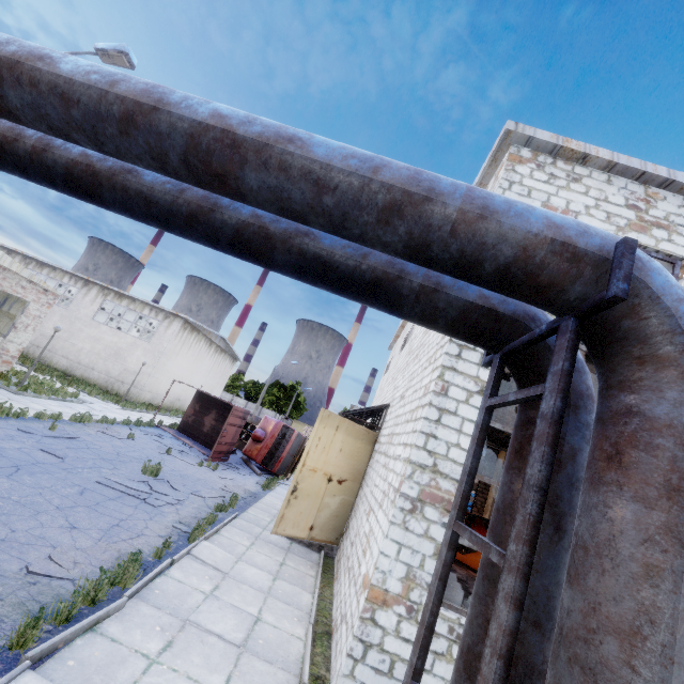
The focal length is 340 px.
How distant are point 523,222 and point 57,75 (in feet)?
10.5

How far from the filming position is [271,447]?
75.2ft

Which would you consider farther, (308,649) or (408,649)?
(308,649)

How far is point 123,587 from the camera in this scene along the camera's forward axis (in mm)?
5684

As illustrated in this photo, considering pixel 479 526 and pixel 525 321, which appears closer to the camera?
pixel 525 321

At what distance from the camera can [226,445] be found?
18.9 metres

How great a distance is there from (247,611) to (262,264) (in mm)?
6626

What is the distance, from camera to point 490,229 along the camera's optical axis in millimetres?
2029

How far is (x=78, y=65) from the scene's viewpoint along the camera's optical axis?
2338mm

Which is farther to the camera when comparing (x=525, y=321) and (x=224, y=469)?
(x=224, y=469)

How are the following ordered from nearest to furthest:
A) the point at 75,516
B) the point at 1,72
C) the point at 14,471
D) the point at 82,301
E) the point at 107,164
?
the point at 1,72, the point at 107,164, the point at 75,516, the point at 14,471, the point at 82,301

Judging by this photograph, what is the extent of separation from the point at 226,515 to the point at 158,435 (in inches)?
404

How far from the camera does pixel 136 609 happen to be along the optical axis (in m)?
5.36

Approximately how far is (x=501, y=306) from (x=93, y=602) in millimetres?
6858

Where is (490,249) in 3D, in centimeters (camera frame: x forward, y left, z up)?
(206, -89, 56)

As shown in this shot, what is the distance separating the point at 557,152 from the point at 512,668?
905 cm

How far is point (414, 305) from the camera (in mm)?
3082

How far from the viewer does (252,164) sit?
7.20 ft

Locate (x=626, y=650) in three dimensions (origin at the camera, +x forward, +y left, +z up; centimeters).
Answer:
(150, -125, -135)

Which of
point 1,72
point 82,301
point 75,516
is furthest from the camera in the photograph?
point 82,301

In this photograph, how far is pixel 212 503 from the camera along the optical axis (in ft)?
38.3

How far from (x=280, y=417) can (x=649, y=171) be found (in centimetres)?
6178

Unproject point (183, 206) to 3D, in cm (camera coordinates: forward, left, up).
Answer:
(326, 151, 129)
